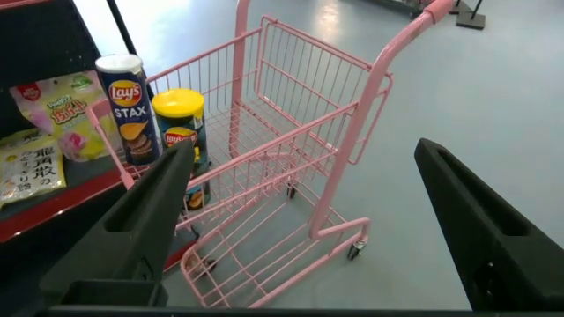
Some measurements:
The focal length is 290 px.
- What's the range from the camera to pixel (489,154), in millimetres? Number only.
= 1487
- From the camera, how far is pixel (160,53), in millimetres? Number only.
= 2308
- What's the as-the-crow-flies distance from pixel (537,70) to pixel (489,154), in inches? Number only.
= 43.0
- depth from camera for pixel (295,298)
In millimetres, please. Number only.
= 992
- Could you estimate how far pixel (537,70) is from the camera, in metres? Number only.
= 2.032
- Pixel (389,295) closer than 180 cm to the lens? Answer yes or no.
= yes
